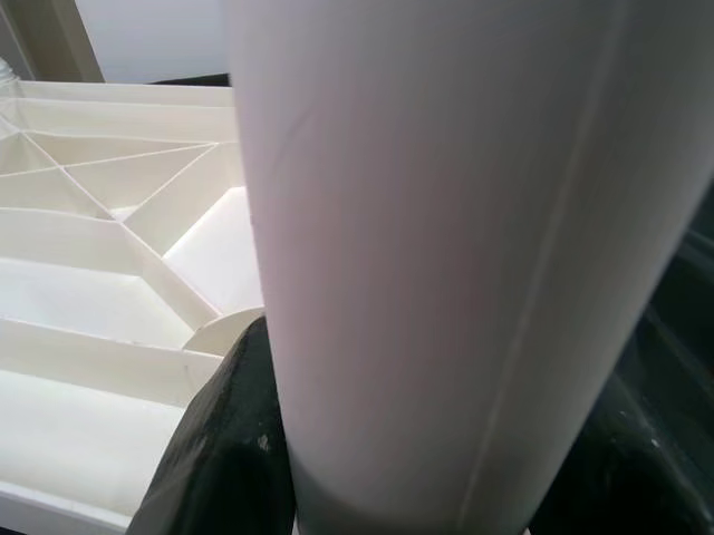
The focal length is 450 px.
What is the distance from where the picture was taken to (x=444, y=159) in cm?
4.0

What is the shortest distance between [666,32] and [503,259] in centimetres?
2.2

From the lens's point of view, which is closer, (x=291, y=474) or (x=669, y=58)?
(x=669, y=58)

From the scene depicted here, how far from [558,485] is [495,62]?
5.3 centimetres

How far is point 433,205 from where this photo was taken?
1.64 inches

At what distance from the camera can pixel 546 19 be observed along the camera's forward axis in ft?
0.11

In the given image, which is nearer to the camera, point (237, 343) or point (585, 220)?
point (585, 220)

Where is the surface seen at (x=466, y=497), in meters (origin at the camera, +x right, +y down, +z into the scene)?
(0.013, 0.029, 0.055)

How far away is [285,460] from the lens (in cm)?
6.0

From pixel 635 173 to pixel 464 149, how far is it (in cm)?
1.6

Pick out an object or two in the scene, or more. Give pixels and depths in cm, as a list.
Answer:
- leg (446, 258): 4.4 cm

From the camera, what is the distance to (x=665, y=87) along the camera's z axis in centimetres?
3.8

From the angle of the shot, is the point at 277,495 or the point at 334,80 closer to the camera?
the point at 334,80

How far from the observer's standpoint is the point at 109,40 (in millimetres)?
379

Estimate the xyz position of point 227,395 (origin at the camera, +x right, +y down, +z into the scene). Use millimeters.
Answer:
(-17, 18, 60)

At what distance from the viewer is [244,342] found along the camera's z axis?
0.07 metres

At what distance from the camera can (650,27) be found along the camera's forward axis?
0.115 feet

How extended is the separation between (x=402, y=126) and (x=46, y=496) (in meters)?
0.09
